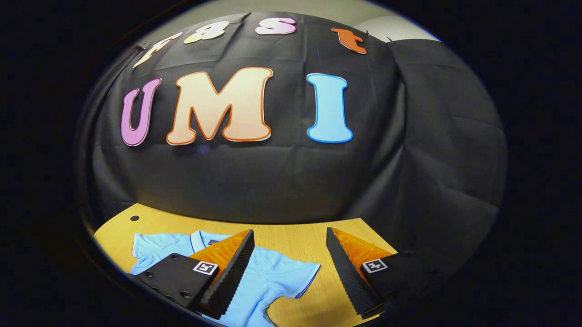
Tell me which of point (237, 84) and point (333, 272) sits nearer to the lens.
Point (333, 272).
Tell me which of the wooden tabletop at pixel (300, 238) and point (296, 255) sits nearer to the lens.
Point (296, 255).
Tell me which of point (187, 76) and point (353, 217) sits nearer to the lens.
Point (187, 76).
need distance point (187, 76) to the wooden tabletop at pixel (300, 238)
Approximately 28.2 inches.
